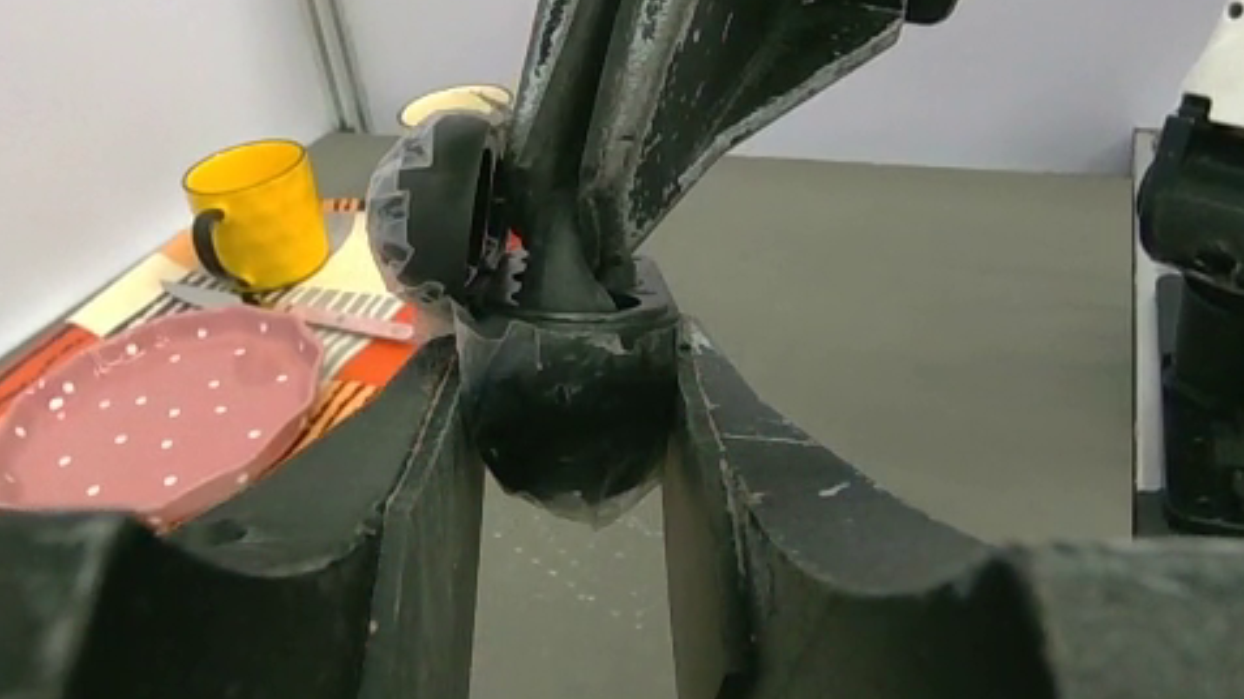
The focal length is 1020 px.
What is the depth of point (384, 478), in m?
0.088
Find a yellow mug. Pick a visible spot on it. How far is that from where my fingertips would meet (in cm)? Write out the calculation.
Where the fingertips would meet: at (572, 342), depth ≈ 14.9 cm
Yellow mug: at (259, 228), depth ≈ 70.8 cm
Forward = object depth - fingertip depth = 70.8 - 14.9 = 55.9 cm
Right of the fingertips ≈ -21.4 cm
Down from the fingertips ≈ -0.7 cm
Straight-line distance = sqrt(forward^2 + right^2 + down^2) = sqrt(55.9^2 + (-21.4)^2 + (-0.7)^2) = 59.9 cm
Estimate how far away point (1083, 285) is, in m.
0.604
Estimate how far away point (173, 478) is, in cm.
54.9
